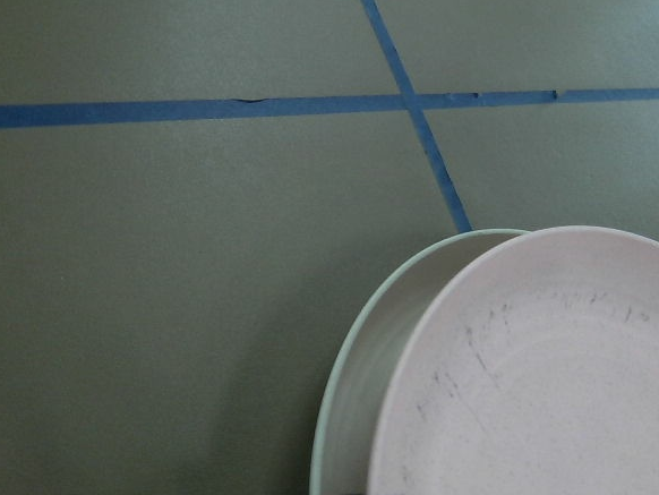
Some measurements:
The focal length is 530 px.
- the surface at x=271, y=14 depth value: 27.9 centimetres
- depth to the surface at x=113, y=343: 18.9 centimetres
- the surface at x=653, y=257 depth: 22.4 centimetres
